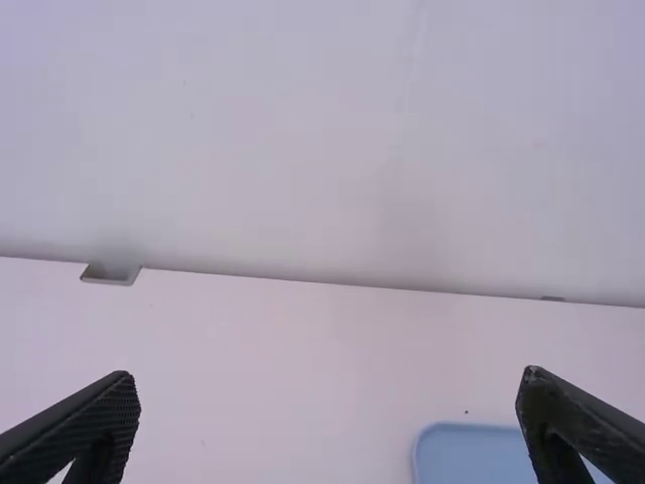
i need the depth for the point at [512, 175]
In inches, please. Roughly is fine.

17 in from the camera.

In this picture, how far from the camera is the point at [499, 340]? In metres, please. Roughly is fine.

Looks like 0.46 m.

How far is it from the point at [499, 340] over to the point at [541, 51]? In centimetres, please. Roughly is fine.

My estimate is 31 cm.

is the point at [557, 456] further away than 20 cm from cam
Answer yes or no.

no

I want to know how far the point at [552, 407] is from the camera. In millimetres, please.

The camera is 80 mm from the point at [552, 407].

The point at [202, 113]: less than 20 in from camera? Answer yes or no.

yes

